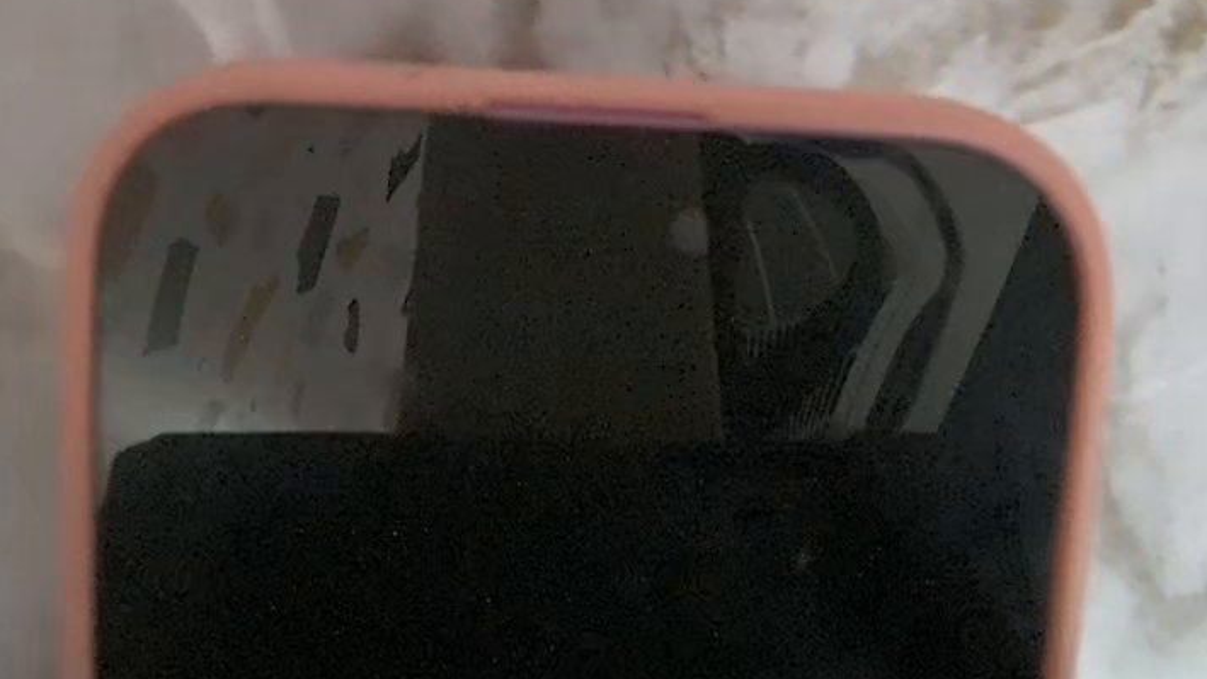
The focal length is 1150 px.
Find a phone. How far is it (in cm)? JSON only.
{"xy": [778, 504], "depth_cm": 8.0}
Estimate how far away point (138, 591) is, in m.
0.079
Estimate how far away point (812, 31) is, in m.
0.121
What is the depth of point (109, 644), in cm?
8.0
